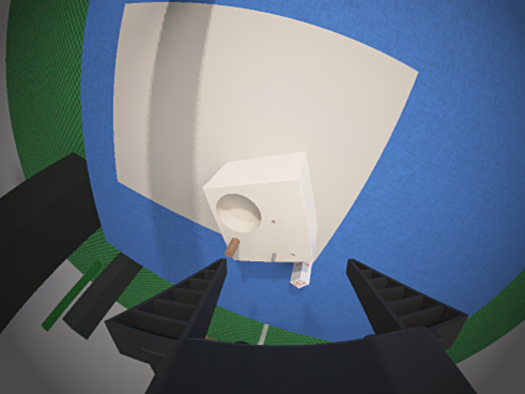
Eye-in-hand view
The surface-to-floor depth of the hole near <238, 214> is 1.9 cm.
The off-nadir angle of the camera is 36°.
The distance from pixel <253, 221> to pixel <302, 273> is 11.4 cm.
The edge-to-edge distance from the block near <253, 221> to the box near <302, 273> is 5.2 cm.
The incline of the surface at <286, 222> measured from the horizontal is 0°.
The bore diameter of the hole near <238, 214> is 5.3 cm.
